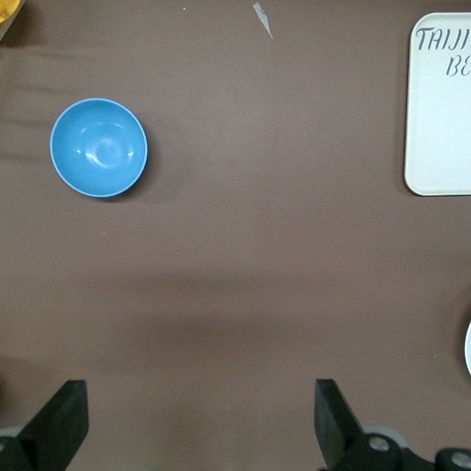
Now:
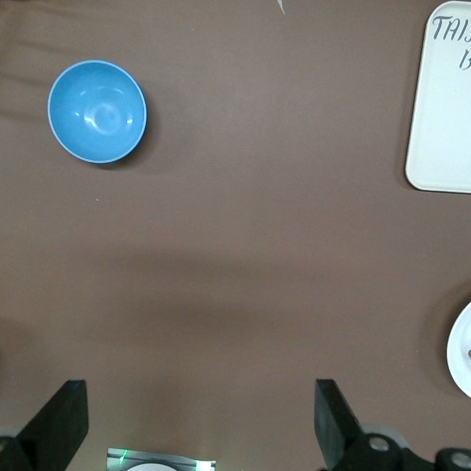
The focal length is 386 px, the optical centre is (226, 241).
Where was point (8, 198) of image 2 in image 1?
[15, 238]
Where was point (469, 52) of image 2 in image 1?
[454, 59]
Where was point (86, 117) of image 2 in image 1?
[88, 154]
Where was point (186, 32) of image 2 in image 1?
[179, 63]
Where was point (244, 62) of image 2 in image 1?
[238, 87]
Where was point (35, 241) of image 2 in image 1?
[45, 279]
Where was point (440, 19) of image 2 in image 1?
[423, 30]
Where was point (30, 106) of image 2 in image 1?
[31, 147]
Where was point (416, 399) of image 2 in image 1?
[439, 405]
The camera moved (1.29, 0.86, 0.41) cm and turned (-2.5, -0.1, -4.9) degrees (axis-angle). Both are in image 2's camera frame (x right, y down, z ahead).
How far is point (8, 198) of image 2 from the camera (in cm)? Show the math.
Match in image 1: (15, 238)
Lens distortion: small
Corrected for the turn = (15, 238) rotated by (2.5, 0.1, 4.9) degrees = (17, 203)
Parallax in x = 17 − 8 = 9 px, too small to triangulate
Depth ≈ 59.2 cm
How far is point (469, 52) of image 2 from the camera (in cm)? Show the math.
Match in image 1: (454, 59)
Lens distortion: small
Corrected for the turn = (454, 59) rotated by (2.5, 0.1, 4.9) degrees = (475, 59)
Parallax in y = 59 − 52 = 7 px, too small to triangulate
Depth ≈ 55.6 cm
